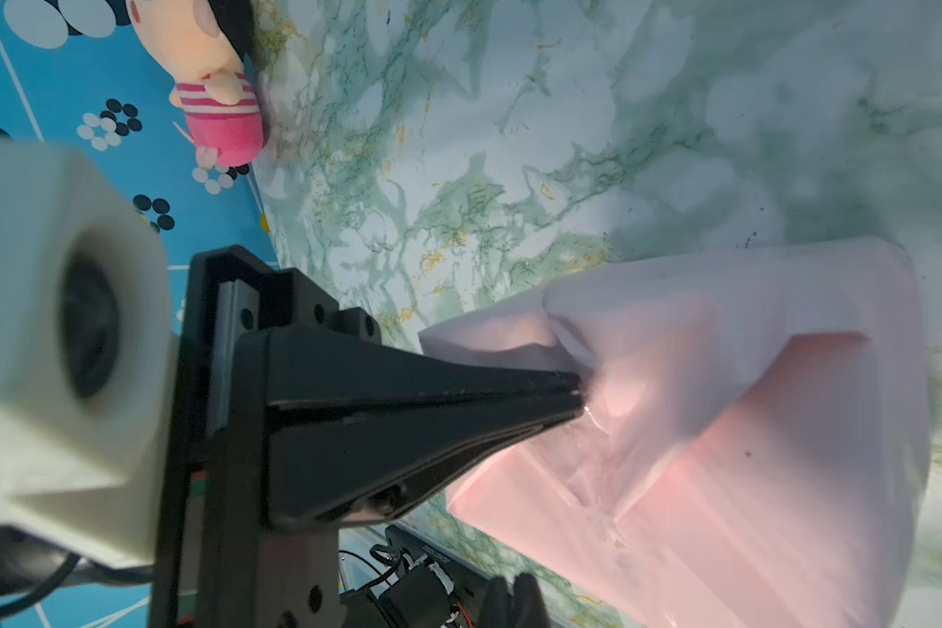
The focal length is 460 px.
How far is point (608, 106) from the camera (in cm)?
24.2
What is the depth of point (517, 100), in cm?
27.7
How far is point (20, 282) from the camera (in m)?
0.057
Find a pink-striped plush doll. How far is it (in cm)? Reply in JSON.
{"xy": [188, 1], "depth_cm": 40.3}
